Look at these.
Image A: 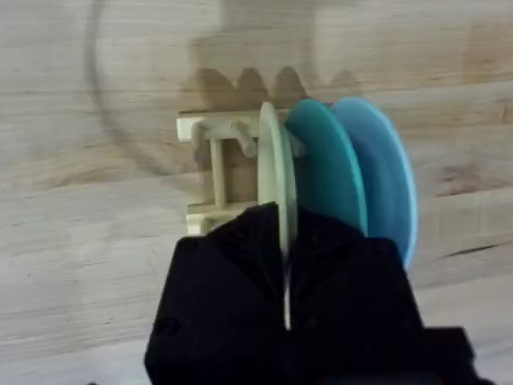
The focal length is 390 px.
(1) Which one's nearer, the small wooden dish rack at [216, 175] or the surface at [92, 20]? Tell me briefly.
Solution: The surface at [92, 20] is closer to the camera.
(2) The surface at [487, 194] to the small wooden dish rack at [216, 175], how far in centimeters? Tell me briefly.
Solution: The distance is about 23.1cm.
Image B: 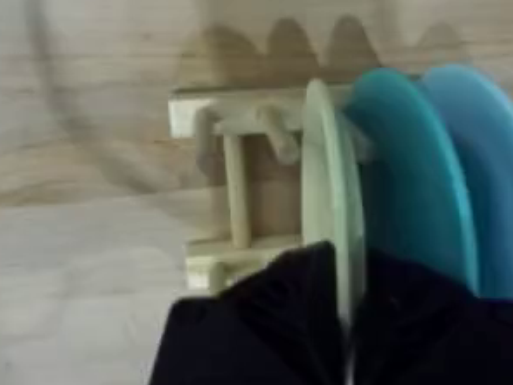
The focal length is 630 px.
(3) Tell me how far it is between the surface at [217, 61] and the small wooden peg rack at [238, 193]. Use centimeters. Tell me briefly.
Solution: 5.6cm or so.
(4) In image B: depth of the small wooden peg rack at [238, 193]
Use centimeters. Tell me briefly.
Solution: Somewhere near 27.8cm.
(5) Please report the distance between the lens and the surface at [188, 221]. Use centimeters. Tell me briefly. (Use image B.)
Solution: About 28.6cm.
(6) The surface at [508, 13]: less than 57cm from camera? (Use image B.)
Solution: Yes.
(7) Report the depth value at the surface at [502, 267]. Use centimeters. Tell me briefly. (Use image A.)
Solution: It's 35.6cm away.
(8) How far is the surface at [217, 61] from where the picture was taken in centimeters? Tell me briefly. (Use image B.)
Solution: About 26.6cm from the camera.
